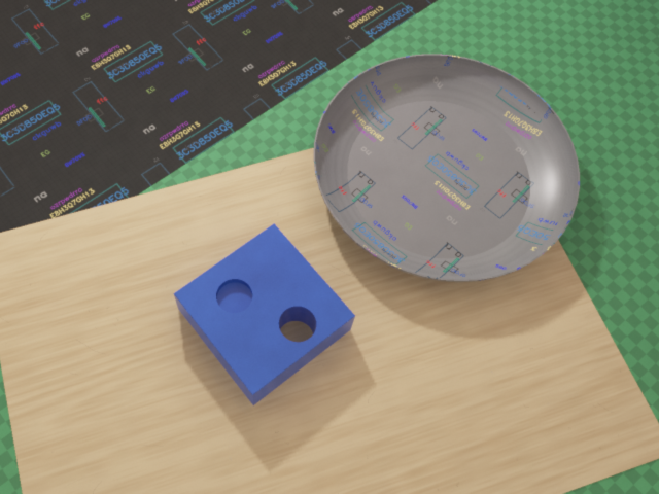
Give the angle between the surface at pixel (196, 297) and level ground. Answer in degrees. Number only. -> 0
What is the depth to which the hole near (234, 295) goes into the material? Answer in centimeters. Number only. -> 0.8
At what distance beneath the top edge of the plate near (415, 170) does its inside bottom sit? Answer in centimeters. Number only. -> 3.0
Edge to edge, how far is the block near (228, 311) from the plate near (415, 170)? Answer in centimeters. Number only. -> 4.4
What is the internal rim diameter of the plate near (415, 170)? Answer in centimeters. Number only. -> 23.5
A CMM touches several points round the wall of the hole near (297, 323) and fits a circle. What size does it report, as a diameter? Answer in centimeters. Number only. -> 3.0
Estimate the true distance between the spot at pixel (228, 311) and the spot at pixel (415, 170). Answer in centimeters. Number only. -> 22.8
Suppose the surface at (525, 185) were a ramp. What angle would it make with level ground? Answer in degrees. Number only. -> 2
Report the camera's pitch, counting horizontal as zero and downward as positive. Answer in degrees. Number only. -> 64
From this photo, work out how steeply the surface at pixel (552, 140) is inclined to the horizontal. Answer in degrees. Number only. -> 45
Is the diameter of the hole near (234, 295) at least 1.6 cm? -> Yes.
